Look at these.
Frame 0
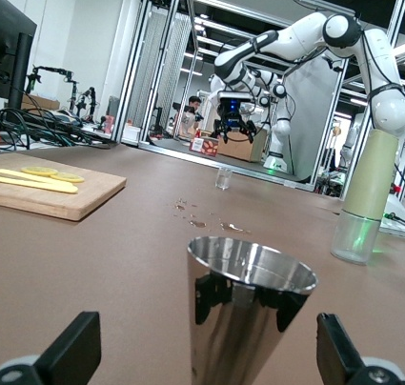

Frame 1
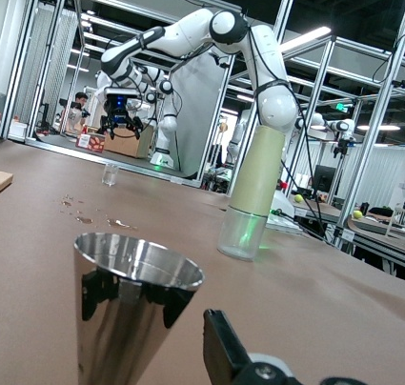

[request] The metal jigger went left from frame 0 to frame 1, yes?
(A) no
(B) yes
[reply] B
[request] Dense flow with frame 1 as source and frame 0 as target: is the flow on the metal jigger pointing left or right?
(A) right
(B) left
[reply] A
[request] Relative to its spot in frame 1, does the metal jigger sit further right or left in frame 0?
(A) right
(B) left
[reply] A
